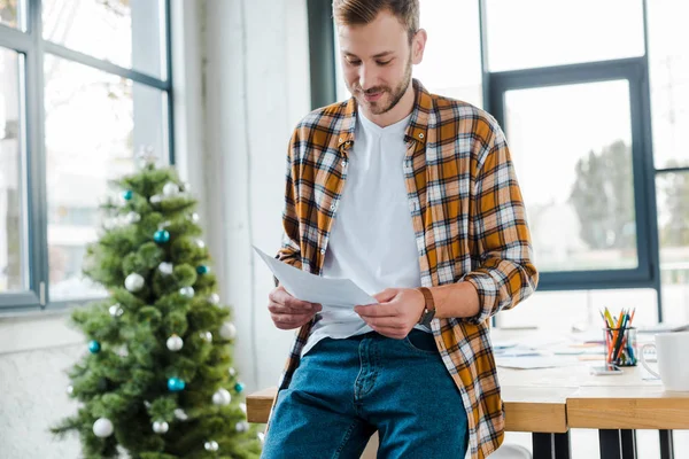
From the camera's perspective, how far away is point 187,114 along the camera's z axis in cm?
411

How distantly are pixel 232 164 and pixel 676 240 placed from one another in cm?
222

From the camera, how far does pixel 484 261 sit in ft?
4.36

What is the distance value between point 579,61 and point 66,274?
268 centimetres

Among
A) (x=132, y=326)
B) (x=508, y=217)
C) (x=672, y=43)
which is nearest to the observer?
(x=508, y=217)

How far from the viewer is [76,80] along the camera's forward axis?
3.43 m

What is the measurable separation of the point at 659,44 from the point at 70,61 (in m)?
2.78

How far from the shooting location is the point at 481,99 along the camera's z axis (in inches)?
171

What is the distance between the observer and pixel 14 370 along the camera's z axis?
2912mm

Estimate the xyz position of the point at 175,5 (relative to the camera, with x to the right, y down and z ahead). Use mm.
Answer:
(-837, -1109, 4113)

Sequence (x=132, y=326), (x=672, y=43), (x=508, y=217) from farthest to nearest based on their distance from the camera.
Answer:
(x=672, y=43), (x=132, y=326), (x=508, y=217)

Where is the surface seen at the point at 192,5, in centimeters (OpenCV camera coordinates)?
(-77, -113, 419)

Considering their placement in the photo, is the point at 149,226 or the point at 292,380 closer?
the point at 292,380

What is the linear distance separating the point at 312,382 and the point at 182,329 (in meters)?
1.63

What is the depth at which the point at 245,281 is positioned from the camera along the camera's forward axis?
4148 mm

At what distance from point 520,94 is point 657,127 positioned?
0.69 metres

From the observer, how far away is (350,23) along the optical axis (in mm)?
1336

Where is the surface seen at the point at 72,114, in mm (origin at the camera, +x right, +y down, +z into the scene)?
(-1101, -468, 3375)

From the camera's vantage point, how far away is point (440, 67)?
4.41 metres

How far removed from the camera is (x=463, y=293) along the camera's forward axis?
121 centimetres

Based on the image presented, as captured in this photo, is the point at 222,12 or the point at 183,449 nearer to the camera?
the point at 183,449

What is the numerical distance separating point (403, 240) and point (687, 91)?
3252 millimetres

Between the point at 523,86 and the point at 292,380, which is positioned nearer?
the point at 292,380
